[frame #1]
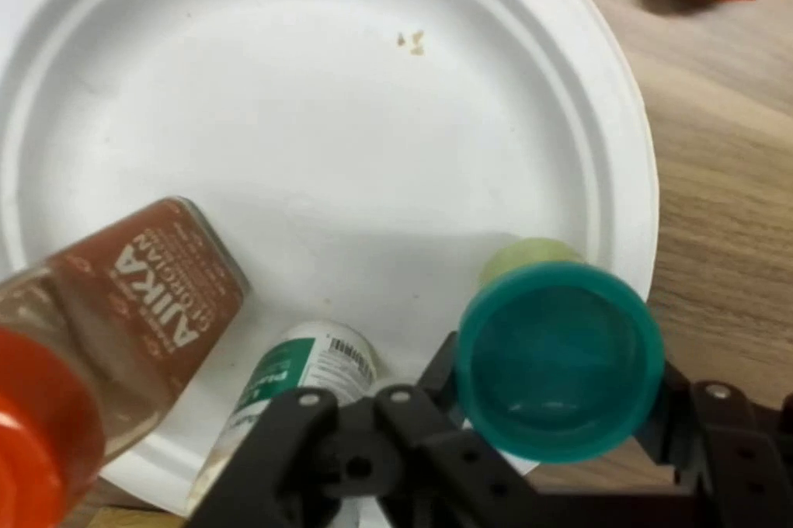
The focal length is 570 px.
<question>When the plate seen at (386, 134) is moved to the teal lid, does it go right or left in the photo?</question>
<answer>Right.</answer>
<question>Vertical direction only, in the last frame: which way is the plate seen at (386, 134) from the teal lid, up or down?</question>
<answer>Up.</answer>
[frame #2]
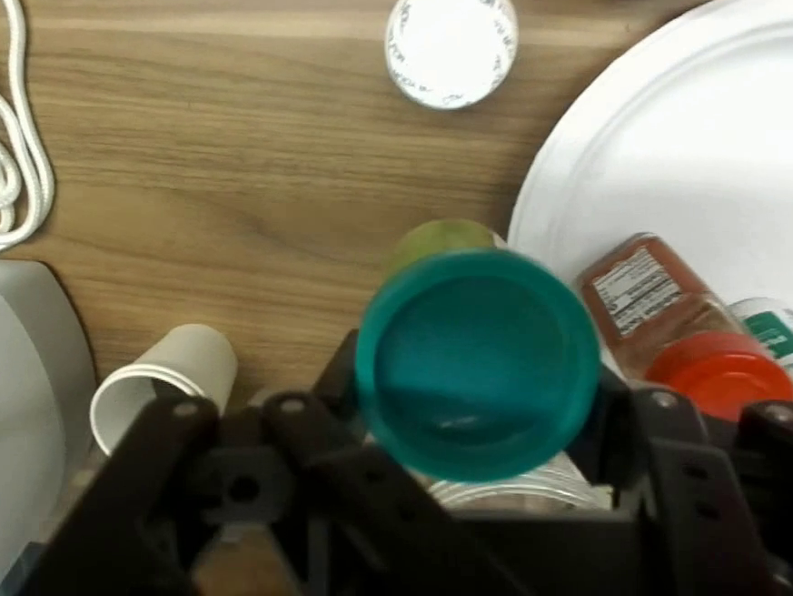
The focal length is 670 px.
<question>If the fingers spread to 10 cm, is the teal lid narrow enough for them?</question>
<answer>Yes.</answer>
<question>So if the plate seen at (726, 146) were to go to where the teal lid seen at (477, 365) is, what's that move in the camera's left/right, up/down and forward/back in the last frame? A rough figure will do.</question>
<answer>14 cm left, 7 cm down, 14 cm back.</answer>
